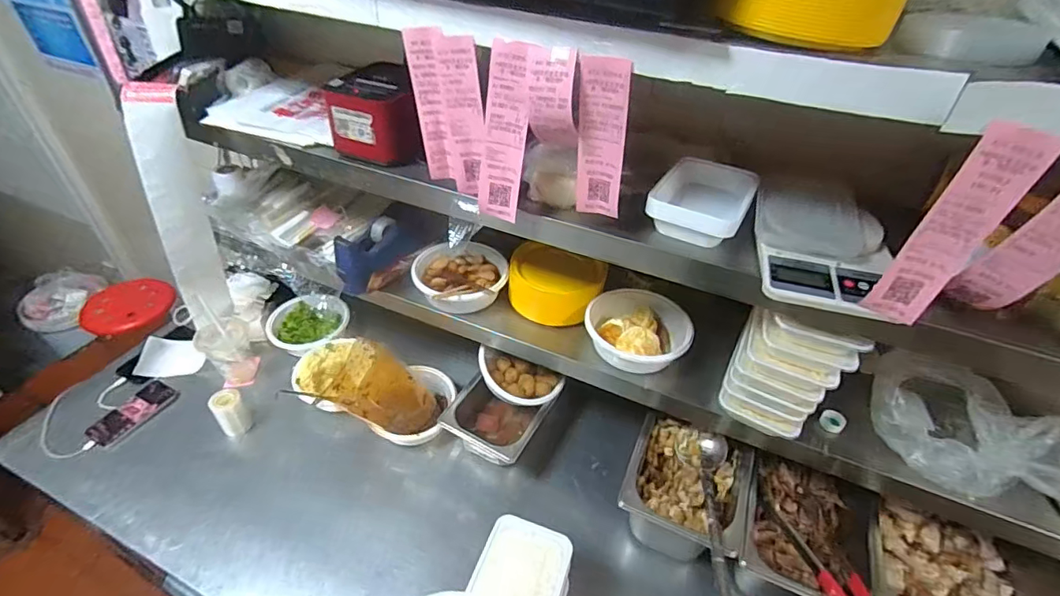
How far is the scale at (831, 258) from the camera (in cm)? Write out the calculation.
Opposite edges: (826, 184), (827, 311)
Real span ≈ 15.4 cm
Apparent span = √((827 − 826)² + (311 − 184)²) = 127 px
Focal length ≈ 500 px
Distance = focal length × real span ÷ apparent span = 500 × 15.4 ÷ 127 = 60.6 cm
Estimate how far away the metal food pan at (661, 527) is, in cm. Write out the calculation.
Opposite edges: (624, 474), (747, 515)
Real span ≈ 21.4 cm
Apparent span = √((747 − 624)² + (515 − 474)²) = 130 px
Distance = focal length × real span ÷ apparent span = 500 × 21.4 ÷ 130 = 82.3 cm
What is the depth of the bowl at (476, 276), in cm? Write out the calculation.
Opposite edges: (409, 274), (508, 274)
Real span ≈ 18.1 cm
Apparent span = 508 − 409 = 99 px
Distance = focal length × real span ÷ apparent span = 500 × 18.1 ÷ 99 = 91.4 cm
